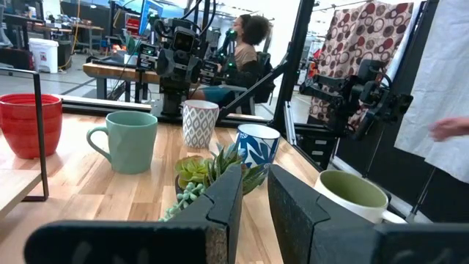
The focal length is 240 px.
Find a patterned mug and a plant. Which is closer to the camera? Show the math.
Patterned mug: pixel (201, 111), depth ≈ 55.3 cm
Plant: pixel (191, 167), depth ≈ 34.0 cm
Comparison: 34.0 < 55.3
Closer to the camera: plant
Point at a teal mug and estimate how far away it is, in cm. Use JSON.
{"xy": [129, 129], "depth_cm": 39.8}
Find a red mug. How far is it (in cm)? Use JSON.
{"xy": [18, 119], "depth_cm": 38.8}
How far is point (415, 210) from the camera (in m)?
2.033
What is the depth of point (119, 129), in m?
0.397
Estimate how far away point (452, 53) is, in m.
1.783
